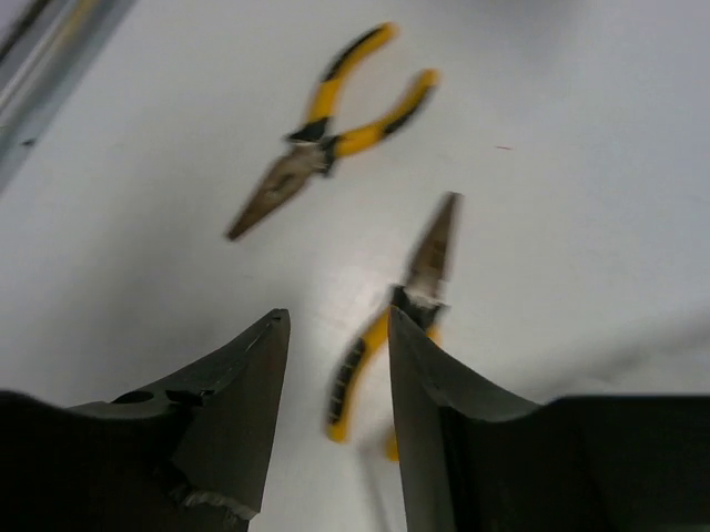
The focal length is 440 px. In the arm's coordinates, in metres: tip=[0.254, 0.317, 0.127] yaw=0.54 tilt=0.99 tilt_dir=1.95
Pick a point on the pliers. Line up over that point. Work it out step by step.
Pliers: at (314, 152)
Spot straight below the gripper: (300, 315)
Offset right in the picture ≈ 0.006 m
Offset up in the picture ≈ 0.096 m
Picture right, in the arm's axes = (cos(yaw), sin(yaw)) = (cos(0.54), sin(0.54)) = (0.858, 0.514)
Picture up, in the arm's axes = (-sin(yaw), cos(yaw)) = (-0.514, 0.858)
Move = offset right · picture right + offset up · picture up = 0.006 · (0.858, 0.514) + 0.096 · (-0.514, 0.858) = (-0.044, 0.085) m
Goal = tip + move = (0.254, 0.317) + (-0.044, 0.085) = (0.210, 0.402) m
Distance to move = √((-0.044)² + 0.085²) = 0.096 m
Lined up to begin with (within 0.02 m)? 0.096 ≥ 0.02, so no
